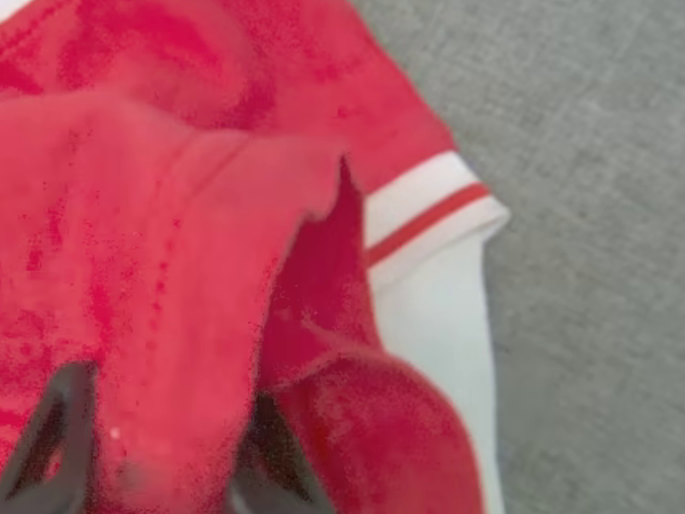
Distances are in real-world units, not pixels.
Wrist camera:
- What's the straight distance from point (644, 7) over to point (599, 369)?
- 6.9 centimetres
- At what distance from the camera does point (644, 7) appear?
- 16.7 centimetres
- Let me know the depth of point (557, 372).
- 14.8 centimetres
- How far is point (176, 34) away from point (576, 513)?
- 10.8 centimetres
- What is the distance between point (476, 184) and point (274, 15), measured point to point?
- 4.7 centimetres
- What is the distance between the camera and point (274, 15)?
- 15.0 centimetres
